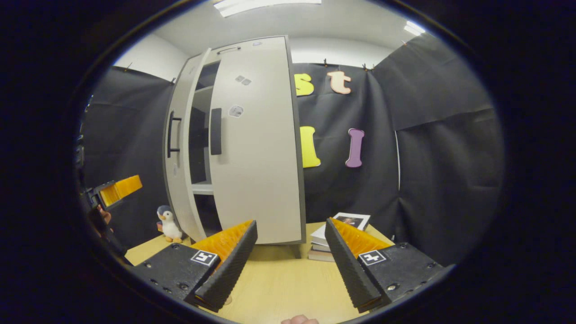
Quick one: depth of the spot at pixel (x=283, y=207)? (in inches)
around 15.6 in
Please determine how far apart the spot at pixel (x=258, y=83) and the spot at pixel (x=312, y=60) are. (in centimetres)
around 104.7 cm
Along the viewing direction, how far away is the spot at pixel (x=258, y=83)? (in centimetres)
around 36.9 cm
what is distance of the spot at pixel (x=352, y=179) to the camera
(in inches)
around 35.2 in
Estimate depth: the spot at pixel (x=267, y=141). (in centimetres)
around 38.2 cm
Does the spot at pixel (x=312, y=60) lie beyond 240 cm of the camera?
nope
